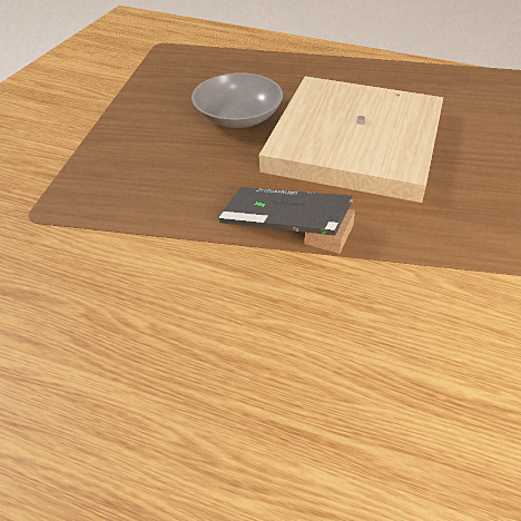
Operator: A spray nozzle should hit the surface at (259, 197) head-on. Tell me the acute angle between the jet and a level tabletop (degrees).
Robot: 78
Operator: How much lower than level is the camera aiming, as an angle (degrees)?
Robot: 47
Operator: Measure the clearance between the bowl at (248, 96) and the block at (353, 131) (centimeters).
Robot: 1
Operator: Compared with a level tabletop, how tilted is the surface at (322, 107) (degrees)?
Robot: 0
